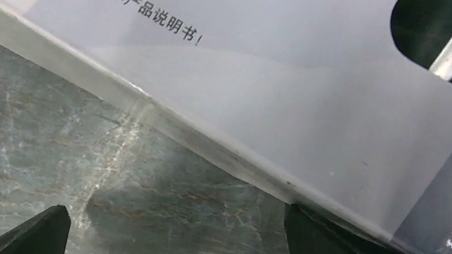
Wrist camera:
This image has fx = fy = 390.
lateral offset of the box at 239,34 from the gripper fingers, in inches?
right: 0.6 inches
